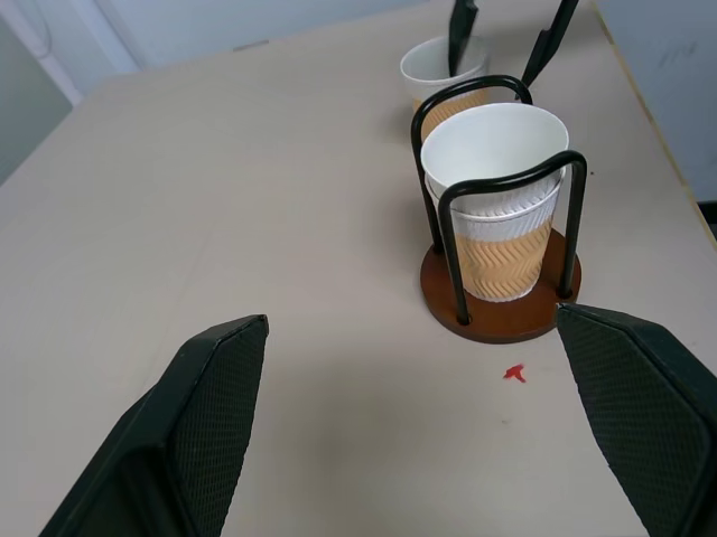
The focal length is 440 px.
Q1. distance from camera to the point at (476, 284)? Answer in a sentence.
A1. The camera is 26.3 cm from the point at (476, 284).

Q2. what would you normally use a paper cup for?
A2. holding drinks

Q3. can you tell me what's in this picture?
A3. a gripper is reaching over a pale tabletop toward white and tan paper cups in a holder with black bars and a round brown base, with another cup and some black-handled things behind it.

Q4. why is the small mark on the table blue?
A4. it's not blue, it's red

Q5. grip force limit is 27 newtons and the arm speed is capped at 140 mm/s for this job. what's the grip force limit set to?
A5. the grip force limit is 27 newtons.

Q6. From the camera, how far is the point at (409, 329)? Tell me briefly.
A6. About 28.1 cm.

Q7. In this photo, does the paper cup at (500, 260) lie less than 10 cm from the point the shot was taken from?
A7. No.

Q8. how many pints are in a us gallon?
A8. 8 pints

